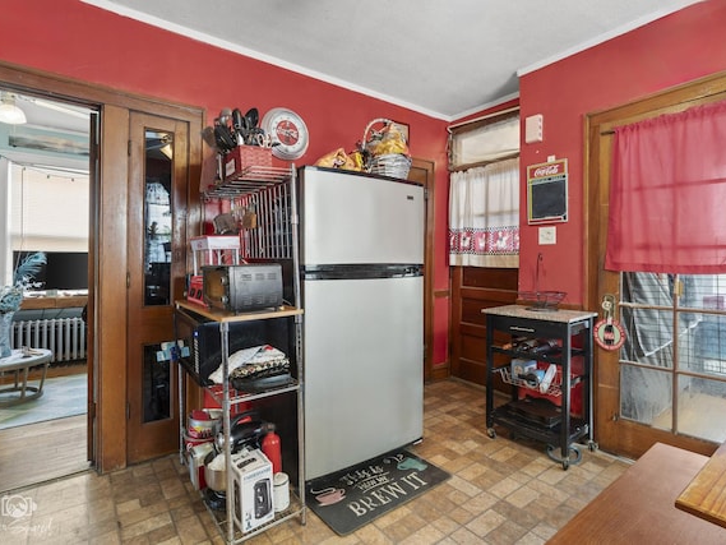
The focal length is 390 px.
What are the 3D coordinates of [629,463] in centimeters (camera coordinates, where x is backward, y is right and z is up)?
(-235, 166, -119)

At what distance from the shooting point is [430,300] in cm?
398

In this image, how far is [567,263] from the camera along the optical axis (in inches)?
108

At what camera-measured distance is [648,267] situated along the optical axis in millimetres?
2308

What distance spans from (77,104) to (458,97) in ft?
9.56

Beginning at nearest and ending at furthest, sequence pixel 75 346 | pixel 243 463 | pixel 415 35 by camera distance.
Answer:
pixel 243 463 → pixel 415 35 → pixel 75 346

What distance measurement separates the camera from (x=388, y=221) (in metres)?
2.34

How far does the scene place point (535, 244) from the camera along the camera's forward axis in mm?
2943

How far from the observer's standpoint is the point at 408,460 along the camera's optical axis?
95.9 inches

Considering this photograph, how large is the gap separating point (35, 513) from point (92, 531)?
16.0 inches

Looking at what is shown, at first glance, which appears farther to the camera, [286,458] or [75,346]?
[75,346]

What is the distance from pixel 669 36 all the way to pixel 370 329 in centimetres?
247

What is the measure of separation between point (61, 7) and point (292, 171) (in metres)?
1.69

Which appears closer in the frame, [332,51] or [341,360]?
[341,360]

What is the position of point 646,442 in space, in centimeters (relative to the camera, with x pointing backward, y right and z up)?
(-234, 175, -105)

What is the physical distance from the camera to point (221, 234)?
2.41 meters

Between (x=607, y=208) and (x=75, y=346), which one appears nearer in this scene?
(x=607, y=208)

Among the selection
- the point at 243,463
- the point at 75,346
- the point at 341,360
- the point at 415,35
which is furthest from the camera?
the point at 75,346

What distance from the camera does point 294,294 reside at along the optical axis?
81.0 inches

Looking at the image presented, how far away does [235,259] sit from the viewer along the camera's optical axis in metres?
2.33

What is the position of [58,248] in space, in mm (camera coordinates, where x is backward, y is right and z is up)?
(-4836, -3726, 298)

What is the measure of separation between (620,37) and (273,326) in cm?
283

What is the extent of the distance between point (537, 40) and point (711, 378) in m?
2.35
